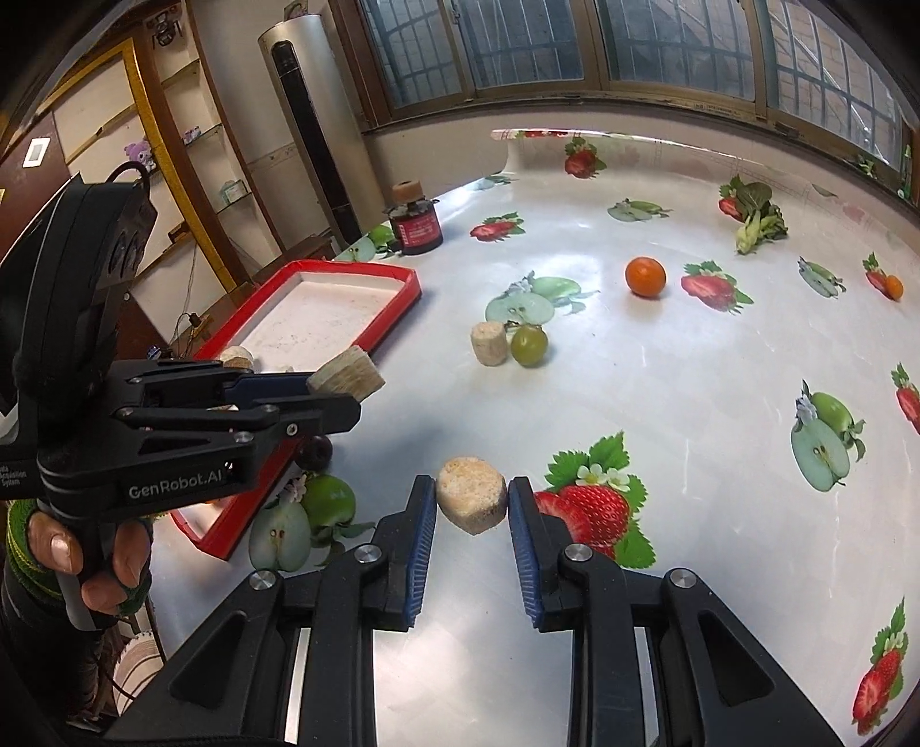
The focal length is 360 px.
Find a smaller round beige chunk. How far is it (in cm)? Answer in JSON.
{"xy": [472, 500], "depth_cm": 11.1}
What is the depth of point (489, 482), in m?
0.118
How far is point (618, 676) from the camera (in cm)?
4.3
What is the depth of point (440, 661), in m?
0.137
